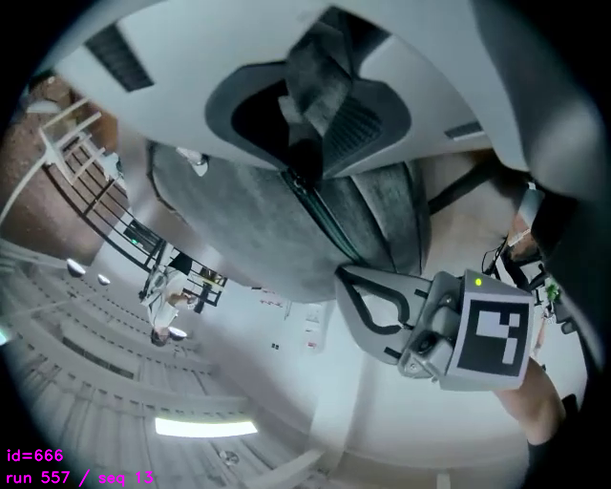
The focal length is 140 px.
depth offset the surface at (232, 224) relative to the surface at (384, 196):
4 centimetres
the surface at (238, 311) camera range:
341 centimetres
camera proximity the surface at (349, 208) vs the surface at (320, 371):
the surface at (349, 208)
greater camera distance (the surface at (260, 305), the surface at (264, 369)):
the surface at (260, 305)
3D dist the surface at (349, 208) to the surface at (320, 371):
266 centimetres
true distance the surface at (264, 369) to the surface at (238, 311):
161 centimetres
